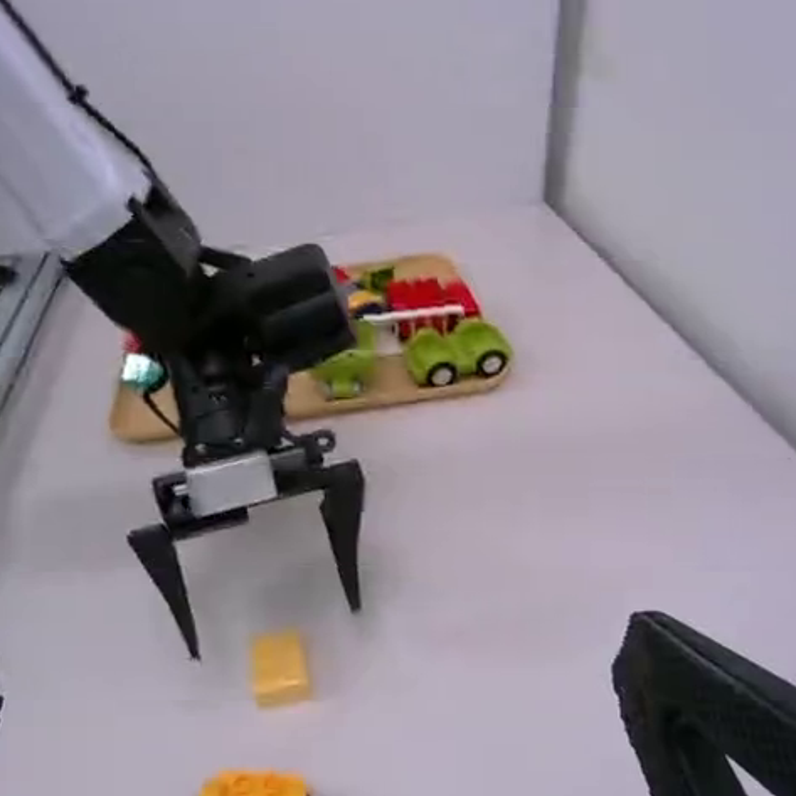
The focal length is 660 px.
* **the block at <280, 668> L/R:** Left
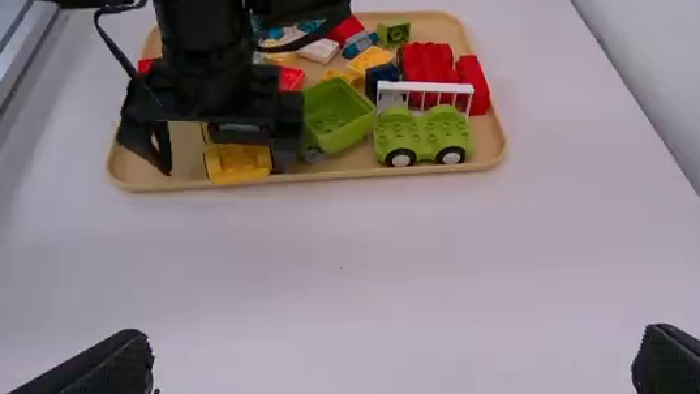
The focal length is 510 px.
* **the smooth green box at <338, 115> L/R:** Left
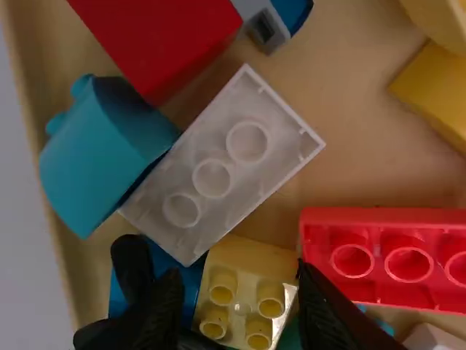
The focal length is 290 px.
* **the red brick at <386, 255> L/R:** Right
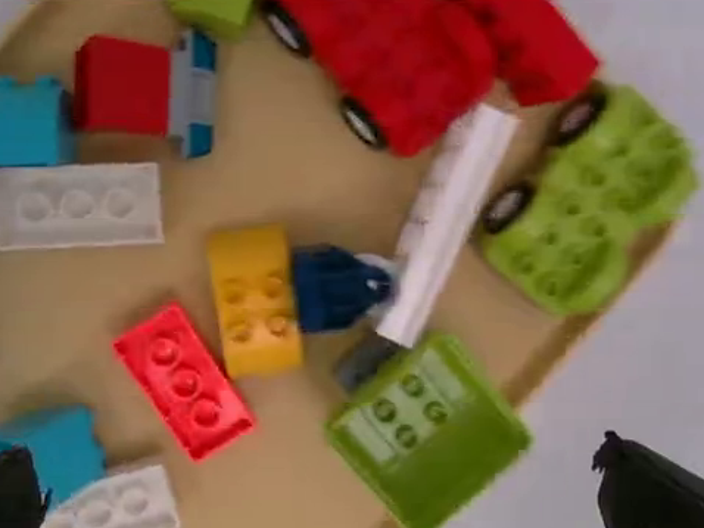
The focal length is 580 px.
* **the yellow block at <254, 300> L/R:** Left
